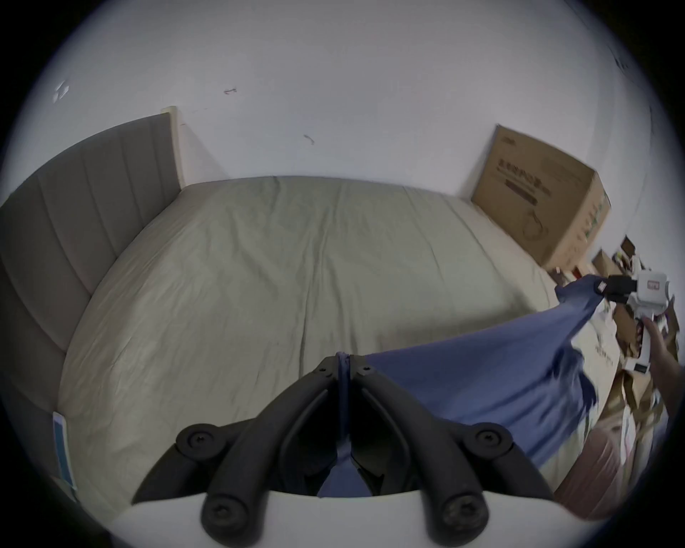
Give the pixel coordinates of the wide bed. It may not be in the frame, in which case answer "N/A".
(295, 282)
